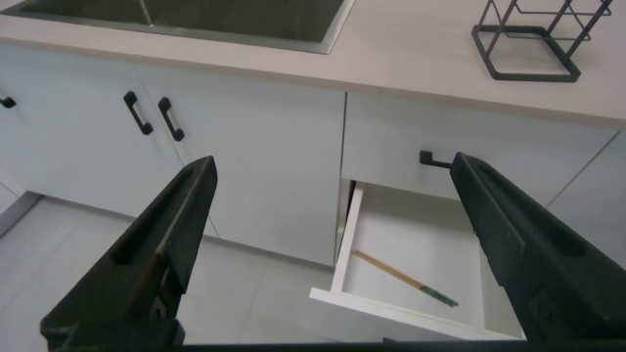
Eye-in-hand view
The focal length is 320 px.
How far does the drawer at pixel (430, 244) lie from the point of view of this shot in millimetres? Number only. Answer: 769
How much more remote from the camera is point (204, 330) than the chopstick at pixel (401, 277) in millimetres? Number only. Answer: 252
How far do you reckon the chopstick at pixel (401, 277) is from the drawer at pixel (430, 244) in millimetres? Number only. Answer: 119
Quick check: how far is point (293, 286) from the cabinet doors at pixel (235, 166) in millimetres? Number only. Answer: 496
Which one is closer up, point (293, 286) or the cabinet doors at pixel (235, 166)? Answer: cabinet doors at pixel (235, 166)
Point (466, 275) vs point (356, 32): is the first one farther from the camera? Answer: yes
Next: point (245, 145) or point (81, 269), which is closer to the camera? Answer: point (245, 145)
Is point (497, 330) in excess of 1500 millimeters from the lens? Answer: no
